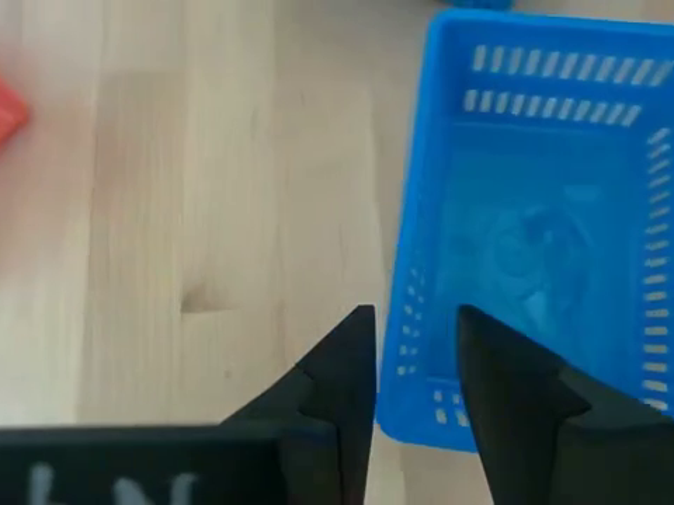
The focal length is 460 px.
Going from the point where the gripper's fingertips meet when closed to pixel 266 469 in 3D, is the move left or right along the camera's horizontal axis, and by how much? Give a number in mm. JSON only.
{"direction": "left", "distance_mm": 26}

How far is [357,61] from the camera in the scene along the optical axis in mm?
229

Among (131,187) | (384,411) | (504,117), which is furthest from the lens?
(131,187)

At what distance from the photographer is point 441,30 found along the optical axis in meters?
0.16

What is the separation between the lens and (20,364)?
8.80 inches

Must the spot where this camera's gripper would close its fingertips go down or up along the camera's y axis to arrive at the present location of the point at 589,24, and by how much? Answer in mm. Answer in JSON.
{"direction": "up", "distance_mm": 101}

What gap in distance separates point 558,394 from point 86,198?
240 mm

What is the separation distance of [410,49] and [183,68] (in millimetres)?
120

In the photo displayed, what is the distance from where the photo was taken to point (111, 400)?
0.692 feet

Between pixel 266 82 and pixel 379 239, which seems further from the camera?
pixel 266 82

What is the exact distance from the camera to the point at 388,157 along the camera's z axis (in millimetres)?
214

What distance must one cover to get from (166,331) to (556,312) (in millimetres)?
173

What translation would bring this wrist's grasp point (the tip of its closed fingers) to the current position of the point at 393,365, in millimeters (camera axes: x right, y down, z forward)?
(-4, 15, 27)

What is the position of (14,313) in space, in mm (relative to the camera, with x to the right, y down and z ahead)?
(-153, 29, 230)

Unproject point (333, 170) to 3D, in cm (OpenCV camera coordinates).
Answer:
(-0.1, -3.9, 21.7)

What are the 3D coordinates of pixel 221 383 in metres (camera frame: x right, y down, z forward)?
(-0.050, 0.058, 0.204)

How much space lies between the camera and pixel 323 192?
216 mm

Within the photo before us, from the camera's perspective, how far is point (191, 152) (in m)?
0.23

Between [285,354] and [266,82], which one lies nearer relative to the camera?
[285,354]

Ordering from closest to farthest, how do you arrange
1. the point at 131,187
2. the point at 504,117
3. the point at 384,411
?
the point at 384,411
the point at 504,117
the point at 131,187

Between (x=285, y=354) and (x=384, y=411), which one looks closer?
(x=384, y=411)

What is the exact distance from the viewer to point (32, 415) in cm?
21.6

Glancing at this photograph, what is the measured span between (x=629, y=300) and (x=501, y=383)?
0.14 meters

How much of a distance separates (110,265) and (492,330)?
0.648 ft

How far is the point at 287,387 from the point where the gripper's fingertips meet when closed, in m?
0.05

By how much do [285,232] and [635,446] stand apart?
183mm

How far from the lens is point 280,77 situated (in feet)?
0.77
